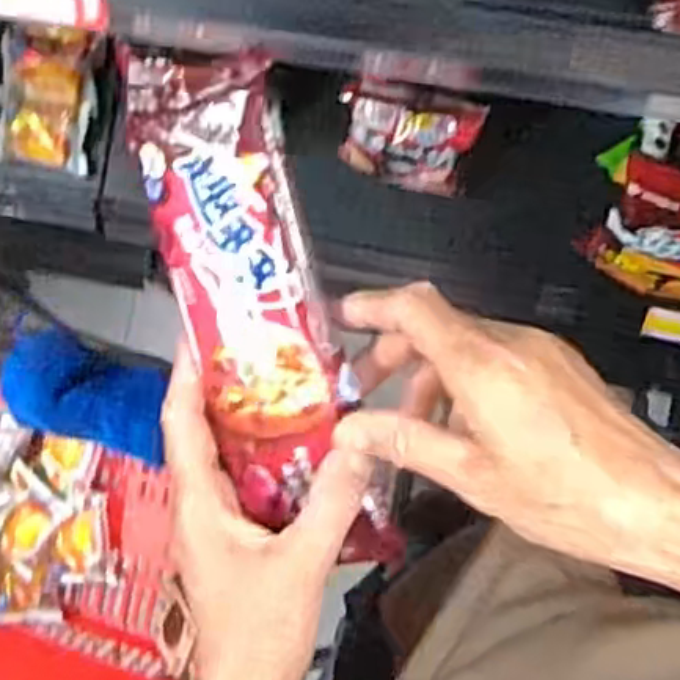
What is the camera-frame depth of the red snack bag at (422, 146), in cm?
95.1
